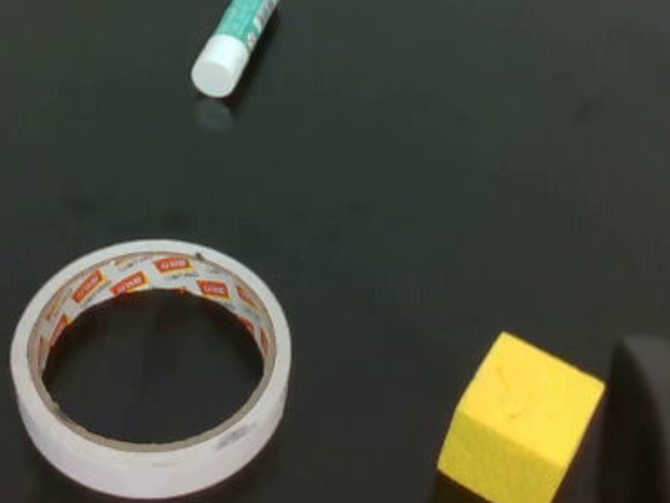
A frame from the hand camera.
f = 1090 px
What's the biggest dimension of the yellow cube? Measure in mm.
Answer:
50 millimeters
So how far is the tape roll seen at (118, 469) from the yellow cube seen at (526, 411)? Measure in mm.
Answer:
128 millimeters
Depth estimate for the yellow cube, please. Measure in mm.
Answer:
339 millimeters
